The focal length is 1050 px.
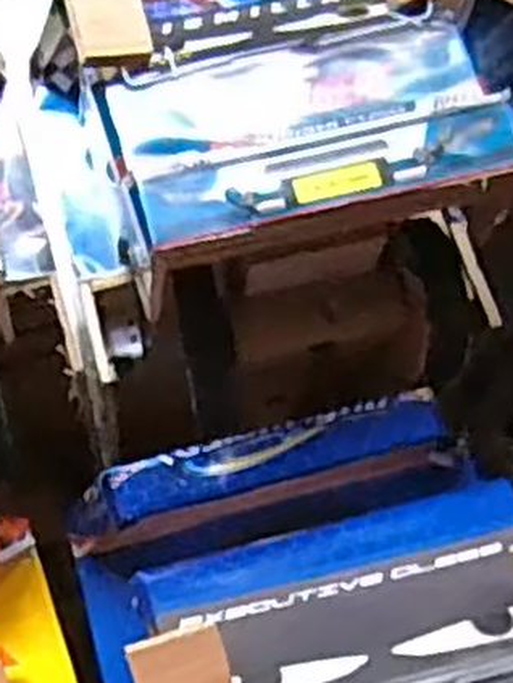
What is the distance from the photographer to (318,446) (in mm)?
301

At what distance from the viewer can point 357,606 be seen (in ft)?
0.814

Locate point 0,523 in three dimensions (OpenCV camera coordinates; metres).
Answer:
(-0.075, 0.053, 0.299)

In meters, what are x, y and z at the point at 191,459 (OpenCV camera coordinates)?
(-0.019, 0.033, 0.294)

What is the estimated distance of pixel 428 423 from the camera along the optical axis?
0.308m

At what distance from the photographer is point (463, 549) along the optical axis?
26.0 centimetres

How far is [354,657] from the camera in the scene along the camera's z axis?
23.6cm

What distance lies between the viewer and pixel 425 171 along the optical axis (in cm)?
27.0

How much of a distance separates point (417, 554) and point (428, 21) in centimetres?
14.4

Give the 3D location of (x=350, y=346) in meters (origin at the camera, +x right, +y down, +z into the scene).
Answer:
(0.028, 0.002, 0.318)

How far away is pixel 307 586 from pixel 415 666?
32mm

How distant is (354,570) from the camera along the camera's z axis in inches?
10.09

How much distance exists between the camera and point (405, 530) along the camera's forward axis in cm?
26.5

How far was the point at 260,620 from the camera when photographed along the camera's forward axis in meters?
0.245
